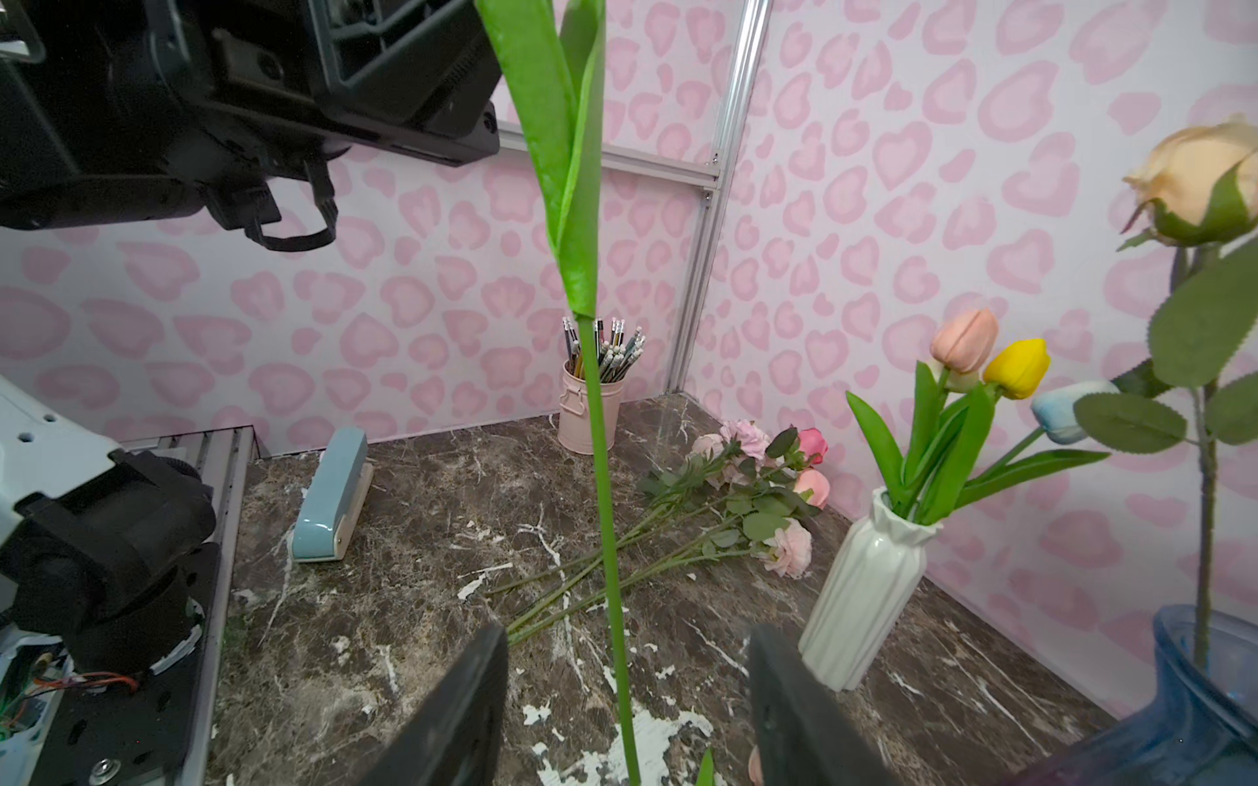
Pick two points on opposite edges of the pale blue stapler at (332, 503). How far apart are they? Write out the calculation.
Actual span ≈ 14.7 cm
Edge pixels: (312, 562), (359, 428)
Span in the image = √((359 − 312)² + (562 − 428)²) = 142 px
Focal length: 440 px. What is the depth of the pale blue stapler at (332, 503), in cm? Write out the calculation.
Depth = focal length × actual span ÷ span in the image = 440 × 14.7 ÷ 142 = 45.5 cm
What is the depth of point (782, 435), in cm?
60.1
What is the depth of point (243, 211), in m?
0.208
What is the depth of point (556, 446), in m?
0.679
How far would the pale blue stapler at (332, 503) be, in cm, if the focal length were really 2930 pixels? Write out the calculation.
Depth = focal length × actual span ÷ span in the image = 2930 × 14.7 ÷ 142 = 303.3 cm
